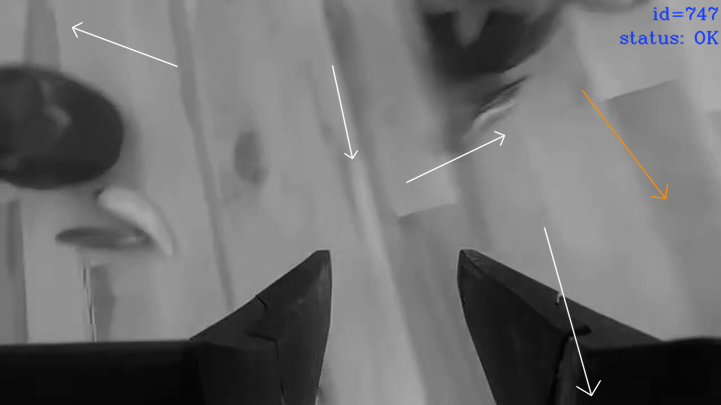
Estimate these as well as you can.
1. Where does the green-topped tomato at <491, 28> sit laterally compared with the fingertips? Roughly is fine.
4 cm right
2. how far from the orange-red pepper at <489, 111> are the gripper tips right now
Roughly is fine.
11 cm
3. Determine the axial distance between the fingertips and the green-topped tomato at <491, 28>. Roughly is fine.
7 cm
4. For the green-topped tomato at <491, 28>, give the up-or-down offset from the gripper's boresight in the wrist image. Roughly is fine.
7 cm up
